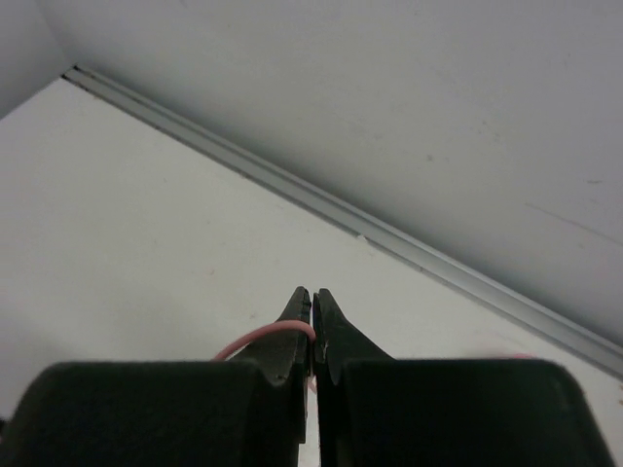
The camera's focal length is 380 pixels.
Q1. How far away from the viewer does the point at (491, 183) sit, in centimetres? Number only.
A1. 47.1

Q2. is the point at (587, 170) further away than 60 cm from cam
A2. No.

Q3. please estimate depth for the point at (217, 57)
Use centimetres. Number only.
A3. 55.6

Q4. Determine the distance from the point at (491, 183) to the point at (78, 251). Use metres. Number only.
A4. 0.567

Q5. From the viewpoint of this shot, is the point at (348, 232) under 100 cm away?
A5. Yes.

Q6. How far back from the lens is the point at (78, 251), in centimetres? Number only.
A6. 54.6

